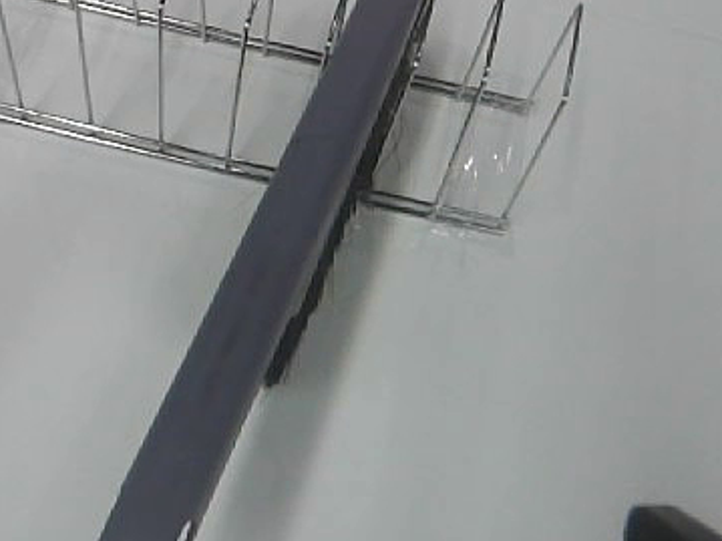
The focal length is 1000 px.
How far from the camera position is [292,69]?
1.855 feet

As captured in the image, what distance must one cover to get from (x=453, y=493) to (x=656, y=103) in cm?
26.4

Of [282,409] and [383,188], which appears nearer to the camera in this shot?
[282,409]

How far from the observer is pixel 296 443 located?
46.9 cm

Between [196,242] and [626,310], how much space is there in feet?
0.734

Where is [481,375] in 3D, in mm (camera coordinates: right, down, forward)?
(59, 52, 501)

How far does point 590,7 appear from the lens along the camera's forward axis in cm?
61.6

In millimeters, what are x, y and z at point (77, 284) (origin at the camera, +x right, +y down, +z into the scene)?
(-139, 7, 486)

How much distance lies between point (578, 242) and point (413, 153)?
3.91 inches

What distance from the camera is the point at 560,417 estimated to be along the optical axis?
498mm

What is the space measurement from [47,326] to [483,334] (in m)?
0.216

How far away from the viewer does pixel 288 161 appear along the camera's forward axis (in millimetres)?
403

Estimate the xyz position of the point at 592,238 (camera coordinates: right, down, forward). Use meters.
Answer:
(0.122, -0.017, 0.547)

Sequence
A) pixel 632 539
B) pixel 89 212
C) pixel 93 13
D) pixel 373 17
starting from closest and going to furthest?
1. pixel 632 539
2. pixel 373 17
3. pixel 89 212
4. pixel 93 13

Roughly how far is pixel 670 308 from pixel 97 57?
33.3 centimetres

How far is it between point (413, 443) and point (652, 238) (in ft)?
0.587

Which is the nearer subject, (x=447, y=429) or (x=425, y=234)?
(x=447, y=429)

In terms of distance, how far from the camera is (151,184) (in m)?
0.518

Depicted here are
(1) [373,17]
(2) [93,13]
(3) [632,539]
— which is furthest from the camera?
(2) [93,13]

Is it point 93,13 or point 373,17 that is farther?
point 93,13

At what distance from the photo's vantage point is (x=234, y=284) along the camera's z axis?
0.367 meters

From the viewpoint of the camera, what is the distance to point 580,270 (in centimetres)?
53.7

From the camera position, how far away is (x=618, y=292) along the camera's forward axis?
53.4cm
